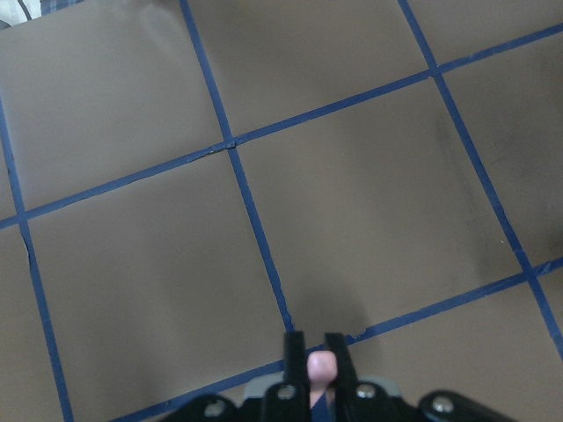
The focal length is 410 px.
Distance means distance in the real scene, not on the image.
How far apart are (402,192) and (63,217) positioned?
368 mm

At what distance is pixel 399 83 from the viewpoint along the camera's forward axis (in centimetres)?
45.6

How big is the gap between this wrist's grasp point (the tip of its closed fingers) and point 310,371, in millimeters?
27

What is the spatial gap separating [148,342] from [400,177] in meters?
0.314

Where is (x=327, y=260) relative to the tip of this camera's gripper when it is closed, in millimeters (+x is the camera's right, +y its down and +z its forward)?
(34, -6, 264)

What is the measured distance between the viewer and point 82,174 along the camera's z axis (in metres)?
0.457

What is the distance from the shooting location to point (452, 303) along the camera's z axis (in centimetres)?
41.0

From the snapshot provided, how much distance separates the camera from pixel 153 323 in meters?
0.422

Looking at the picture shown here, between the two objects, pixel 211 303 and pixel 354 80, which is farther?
pixel 354 80

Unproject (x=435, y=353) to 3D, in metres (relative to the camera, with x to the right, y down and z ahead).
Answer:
(0.149, 0.141, 0.402)

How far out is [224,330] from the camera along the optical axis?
1.369 feet

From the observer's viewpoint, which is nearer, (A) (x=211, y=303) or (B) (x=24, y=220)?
(A) (x=211, y=303)

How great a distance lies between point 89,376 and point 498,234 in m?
0.443

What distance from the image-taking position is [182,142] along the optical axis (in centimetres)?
45.7

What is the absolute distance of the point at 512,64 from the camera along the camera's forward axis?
45.3 centimetres

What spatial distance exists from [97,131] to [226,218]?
182 millimetres

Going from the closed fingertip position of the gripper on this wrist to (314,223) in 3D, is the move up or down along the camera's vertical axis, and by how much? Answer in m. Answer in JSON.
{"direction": "up", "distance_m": 0.044}

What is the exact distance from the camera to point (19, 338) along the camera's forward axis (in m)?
0.427

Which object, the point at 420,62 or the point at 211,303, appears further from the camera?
the point at 420,62

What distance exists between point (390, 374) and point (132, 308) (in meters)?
0.270

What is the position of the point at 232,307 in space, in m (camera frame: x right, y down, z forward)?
(-0.052, 0.099, 0.421)

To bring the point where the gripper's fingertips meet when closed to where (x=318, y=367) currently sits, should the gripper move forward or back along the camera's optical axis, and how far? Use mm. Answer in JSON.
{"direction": "back", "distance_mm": 25}

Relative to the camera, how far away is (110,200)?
0.449 m

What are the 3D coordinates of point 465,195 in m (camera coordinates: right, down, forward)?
(0.191, -0.016, 0.429)

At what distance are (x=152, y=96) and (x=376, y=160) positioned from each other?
26.3 centimetres
